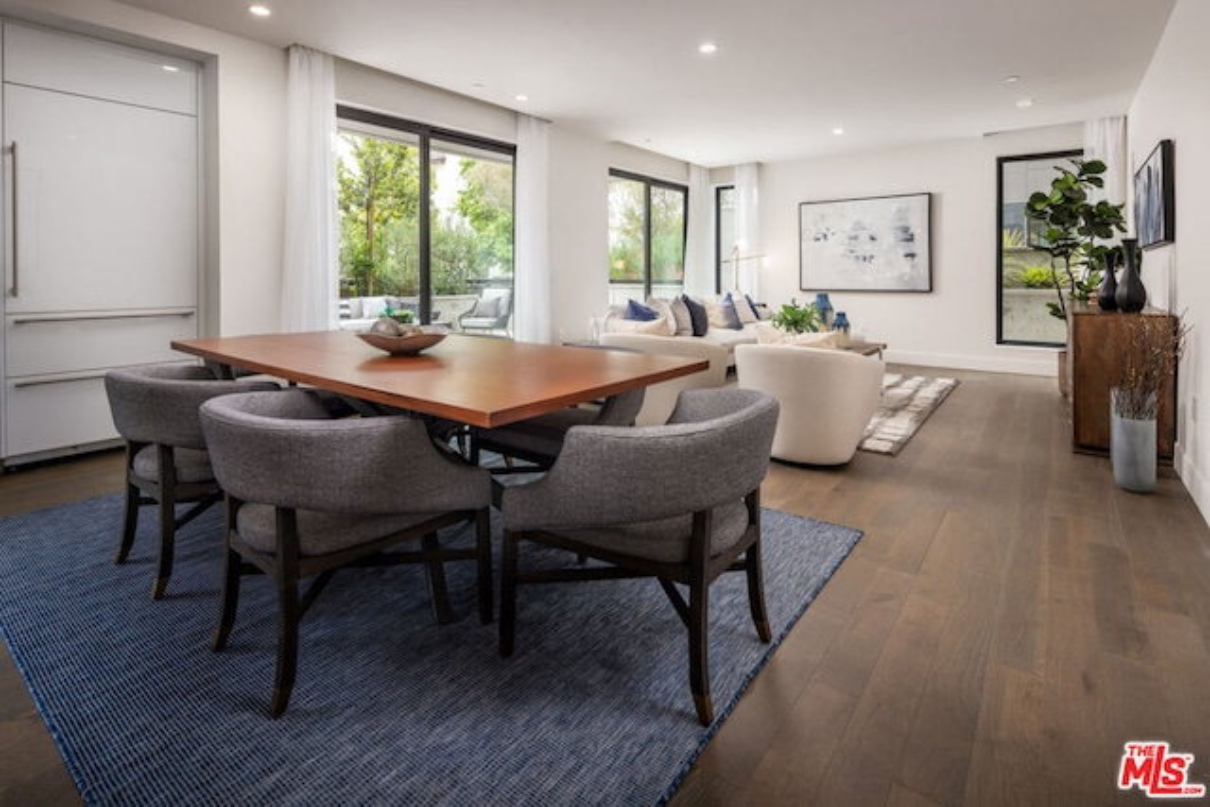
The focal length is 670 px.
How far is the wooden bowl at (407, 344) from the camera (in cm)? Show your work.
Edge pixels: (356, 336), (446, 335)
Real span ≈ 31.8 cm
Span in the image = √((446 - 356)² + (336 - 335)²) = 90 px
Distance from the camera = focal length × real span / span in the image = 670 × 31.8 / 90 = 236.7 cm
